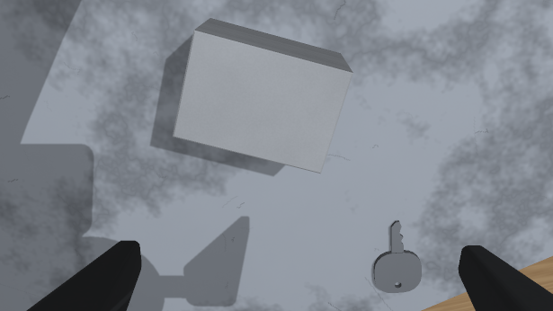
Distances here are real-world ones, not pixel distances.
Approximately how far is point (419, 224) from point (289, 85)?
12.6 cm

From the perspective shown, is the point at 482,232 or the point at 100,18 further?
the point at 482,232

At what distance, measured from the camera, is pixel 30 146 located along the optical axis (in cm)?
26.6

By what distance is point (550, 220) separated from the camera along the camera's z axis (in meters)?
0.278

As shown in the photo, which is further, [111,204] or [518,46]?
[111,204]

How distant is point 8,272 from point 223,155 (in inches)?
5.81

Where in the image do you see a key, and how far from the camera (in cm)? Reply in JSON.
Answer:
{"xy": [397, 266], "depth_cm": 28.6}

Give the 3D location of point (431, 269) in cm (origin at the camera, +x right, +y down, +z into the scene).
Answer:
(8.9, 6.6, 29.0)

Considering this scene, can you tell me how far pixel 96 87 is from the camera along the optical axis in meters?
0.254

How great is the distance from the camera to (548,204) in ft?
0.900

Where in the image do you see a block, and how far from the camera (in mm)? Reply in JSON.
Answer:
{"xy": [262, 95], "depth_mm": 204}

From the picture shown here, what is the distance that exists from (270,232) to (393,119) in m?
0.092

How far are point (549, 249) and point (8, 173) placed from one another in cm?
30.3

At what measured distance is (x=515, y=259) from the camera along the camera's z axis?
0.287 m

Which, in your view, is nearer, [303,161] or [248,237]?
[303,161]

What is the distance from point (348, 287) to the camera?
295 millimetres

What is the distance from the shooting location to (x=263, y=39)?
0.220 metres

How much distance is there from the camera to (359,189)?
0.272 m

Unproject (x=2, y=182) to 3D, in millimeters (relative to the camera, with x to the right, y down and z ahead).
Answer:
(-149, 14, 273)
